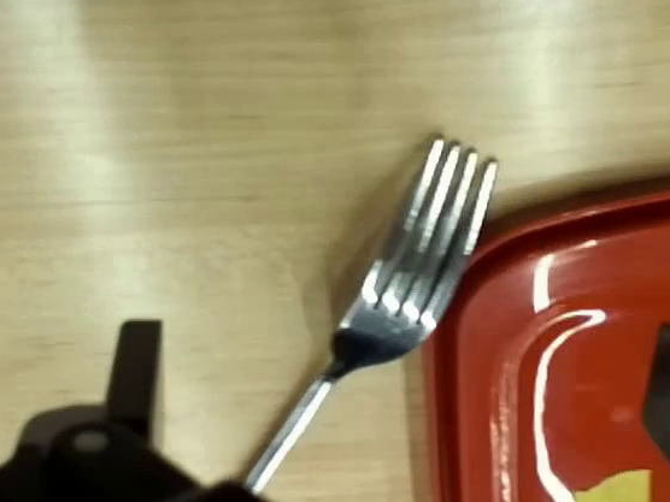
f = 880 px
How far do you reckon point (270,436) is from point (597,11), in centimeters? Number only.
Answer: 16.0
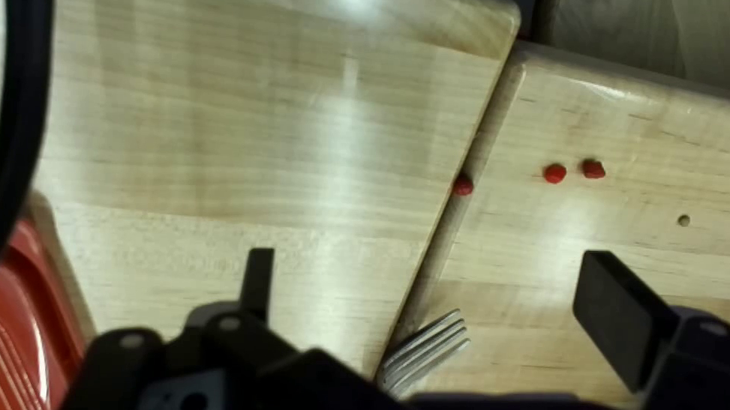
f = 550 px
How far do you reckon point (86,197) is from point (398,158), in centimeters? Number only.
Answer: 11.4
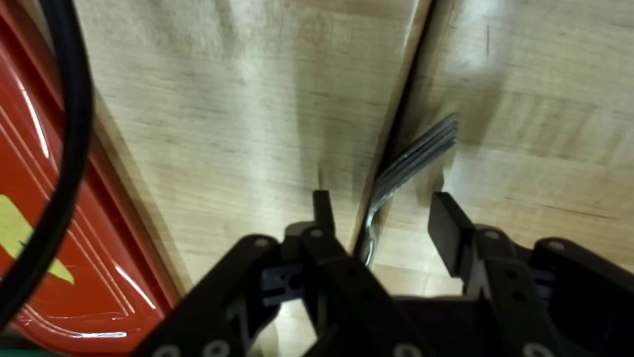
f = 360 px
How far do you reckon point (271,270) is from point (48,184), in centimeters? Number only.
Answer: 12.5
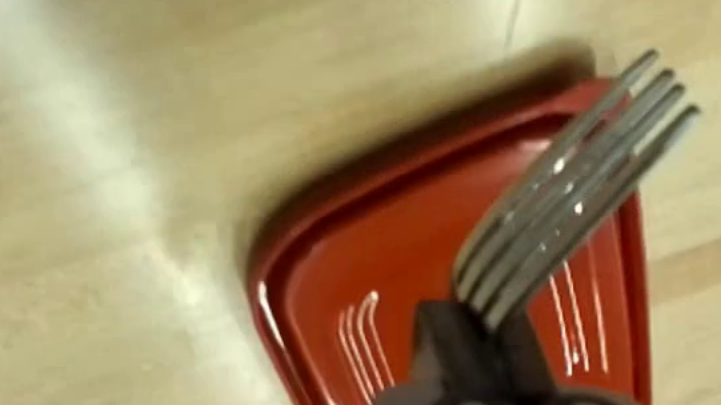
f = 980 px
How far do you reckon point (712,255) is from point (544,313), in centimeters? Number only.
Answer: 7.7
